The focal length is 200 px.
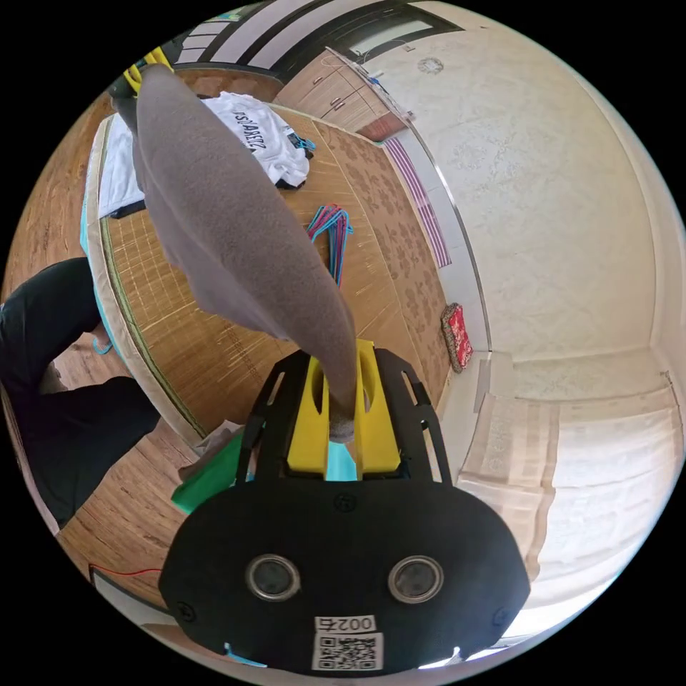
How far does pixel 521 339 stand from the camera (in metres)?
1.596

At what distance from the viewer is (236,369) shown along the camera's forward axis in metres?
0.398

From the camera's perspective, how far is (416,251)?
138.4 centimetres

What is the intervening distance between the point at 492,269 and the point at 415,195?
3.188ft

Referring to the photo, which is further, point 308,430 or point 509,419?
point 509,419

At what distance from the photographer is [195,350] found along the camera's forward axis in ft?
1.093

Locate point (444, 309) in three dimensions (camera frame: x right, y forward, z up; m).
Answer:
(0.951, 1.773, 0.359)

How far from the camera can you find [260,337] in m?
0.442

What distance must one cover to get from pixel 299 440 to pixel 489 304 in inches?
85.79

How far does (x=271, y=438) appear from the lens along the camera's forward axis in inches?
2.54

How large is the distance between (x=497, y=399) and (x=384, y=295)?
1383mm

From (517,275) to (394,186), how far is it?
1338 mm

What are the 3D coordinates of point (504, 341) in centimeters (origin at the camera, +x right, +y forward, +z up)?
(168.6, 171.9, 5.4)

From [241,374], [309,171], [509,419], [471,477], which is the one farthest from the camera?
[509,419]

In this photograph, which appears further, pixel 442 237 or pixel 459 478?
pixel 442 237

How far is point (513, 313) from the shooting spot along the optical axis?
5.044 feet

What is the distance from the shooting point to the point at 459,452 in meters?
1.161

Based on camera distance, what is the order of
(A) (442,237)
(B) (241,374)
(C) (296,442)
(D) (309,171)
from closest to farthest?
1. (C) (296,442)
2. (B) (241,374)
3. (D) (309,171)
4. (A) (442,237)

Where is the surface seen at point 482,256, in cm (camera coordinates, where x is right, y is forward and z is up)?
(125.0, 146.2, 81.3)

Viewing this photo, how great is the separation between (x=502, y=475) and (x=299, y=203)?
178.1cm

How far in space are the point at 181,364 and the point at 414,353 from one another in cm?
107.4

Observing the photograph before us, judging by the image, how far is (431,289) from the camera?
1.545 metres
